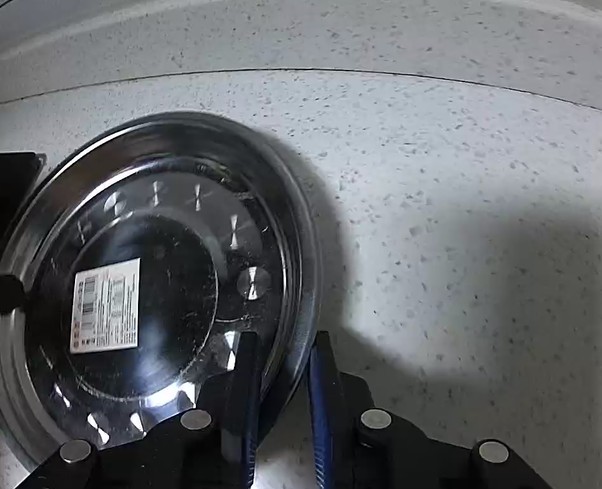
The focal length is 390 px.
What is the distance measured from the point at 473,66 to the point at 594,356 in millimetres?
146

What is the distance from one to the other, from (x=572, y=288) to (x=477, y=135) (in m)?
0.076

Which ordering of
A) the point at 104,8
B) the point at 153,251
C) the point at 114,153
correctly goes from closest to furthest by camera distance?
1. the point at 153,251
2. the point at 114,153
3. the point at 104,8

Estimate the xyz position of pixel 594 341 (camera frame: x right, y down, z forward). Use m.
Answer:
(0.106, 0.034, 0.110)

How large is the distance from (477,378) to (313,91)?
149 millimetres

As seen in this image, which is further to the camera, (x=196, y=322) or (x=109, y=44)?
(x=109, y=44)

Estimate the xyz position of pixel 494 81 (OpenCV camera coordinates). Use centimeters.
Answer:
(10.1, -8.3, 17.3)

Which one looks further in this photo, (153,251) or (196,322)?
(153,251)

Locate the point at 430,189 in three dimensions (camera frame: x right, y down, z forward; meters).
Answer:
(0.052, -0.022, 0.150)

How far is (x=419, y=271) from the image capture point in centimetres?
13.7

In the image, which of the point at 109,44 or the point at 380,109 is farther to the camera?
the point at 109,44

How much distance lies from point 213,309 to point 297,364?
0.039 meters

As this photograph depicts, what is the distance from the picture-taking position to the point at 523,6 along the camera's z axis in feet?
0.451

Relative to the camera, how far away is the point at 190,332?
140 mm

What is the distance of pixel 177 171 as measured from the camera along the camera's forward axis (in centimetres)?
17.5

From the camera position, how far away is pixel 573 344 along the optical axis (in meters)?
0.112

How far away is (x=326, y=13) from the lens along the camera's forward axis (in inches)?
7.09

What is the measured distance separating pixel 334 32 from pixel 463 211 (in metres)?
0.118

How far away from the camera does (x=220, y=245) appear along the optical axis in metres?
0.152

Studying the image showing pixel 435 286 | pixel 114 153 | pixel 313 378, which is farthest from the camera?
pixel 114 153

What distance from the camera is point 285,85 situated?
19.3 cm

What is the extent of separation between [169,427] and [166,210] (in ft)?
0.377

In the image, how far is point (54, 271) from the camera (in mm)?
174
